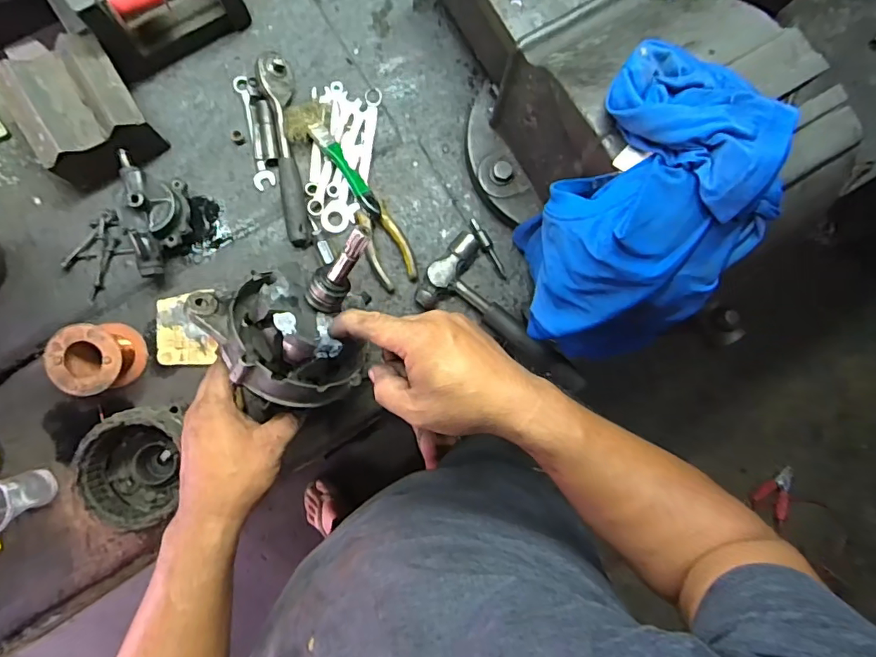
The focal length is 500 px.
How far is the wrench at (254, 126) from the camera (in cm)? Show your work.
Opposite edges: (246, 75), (269, 186)
Physical size across the view ≈ 14.8 cm
Apparent size = √((269 - 246)² + (186 - 75)²) = 113 px
Distance from the camera = focal length × physical size / apparent size = 500 × 14.8 / 113 = 65.5 cm
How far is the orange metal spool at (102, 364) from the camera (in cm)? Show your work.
Opposite edges: (43, 360), (147, 360)
Physical size across the view ≈ 12.5 cm
Apparent size = 147 - 43 = 104 px
Distance from the camera = focal length × physical size / apparent size = 500 × 12.5 / 104 = 60.1 cm
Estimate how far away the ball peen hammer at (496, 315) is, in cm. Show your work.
Opposite edges: (459, 233), (573, 393)
Physical size across the view ≈ 25.5 cm
Apparent size = √((573 - 459)² + (393 - 233)²) = 196 px
Distance from the camera = focal length × physical size / apparent size = 500 × 25.5 / 196 = 65.1 cm
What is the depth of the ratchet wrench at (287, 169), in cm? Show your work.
Opposite edges: (269, 52), (307, 245)
Physical size across the view ≈ 25.4 cm
Apparent size = √((307 - 269)² + (245 - 52)²) = 197 px
Distance from the camera = focal length × physical size / apparent size = 500 × 25.4 / 197 = 64.5 cm
